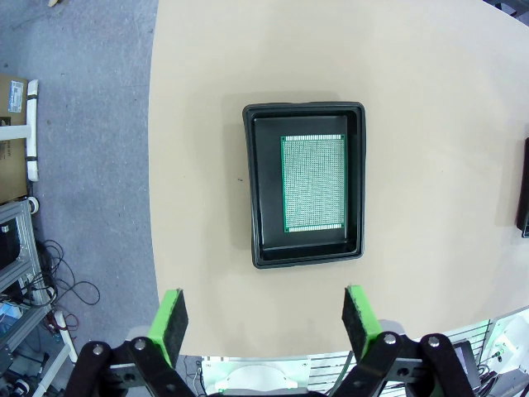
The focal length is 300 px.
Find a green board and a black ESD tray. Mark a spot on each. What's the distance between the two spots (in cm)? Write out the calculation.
Green board: pixel (312, 159), depth: about 35.2 cm
Black ESD tray: pixel (276, 248), depth: about 37.5 cm
Offset across the image: about 11.8 cm
Depth offset = 37.5 - 35.2 = 2.3 cm
Total distance = sqrt(offset across the image^2 + depth offset^2) = sqrt(11.8^2 + 2.3^2) = 12.0 cm
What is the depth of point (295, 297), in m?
0.399
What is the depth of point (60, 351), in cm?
130.8
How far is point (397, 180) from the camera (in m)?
0.371
